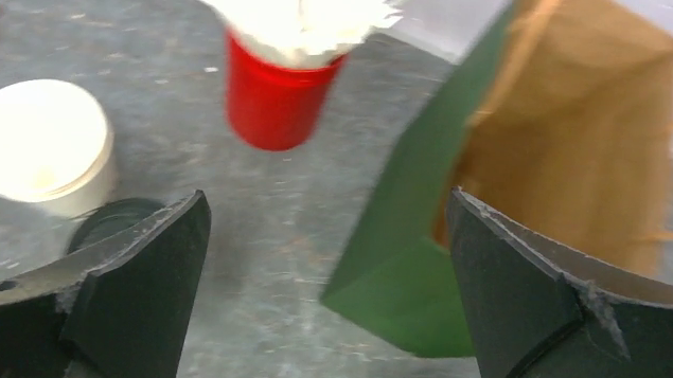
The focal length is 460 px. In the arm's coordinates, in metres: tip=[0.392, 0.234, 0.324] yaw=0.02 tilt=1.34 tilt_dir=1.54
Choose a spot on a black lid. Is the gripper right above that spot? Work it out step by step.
Black lid: at (117, 216)
Going straight down, the gripper lands at: (256, 311)
Error right in the picture: about -0.108 m
Error up in the picture: about 0.047 m
Picture right, in the arm's axes = (cos(yaw), sin(yaw)) = (cos(0.02), sin(0.02)) = (1.000, 0.020)
Picture up, in the arm's axes = (-sin(yaw), cos(yaw)) = (-0.020, 1.000)
Move = error right * picture right + error up * picture up = -0.108 * (1.000, 0.020) + 0.047 * (-0.020, 1.000) = (-0.109, 0.045) m
Goal = tip + move = (0.392, 0.234) + (-0.109, 0.045) = (0.283, 0.279) m
Length of the move = sqrt((-0.109)^2 + 0.045^2) = 0.118 m
Lined up (within 0.02 m)? 0.118 >= 0.02, so no
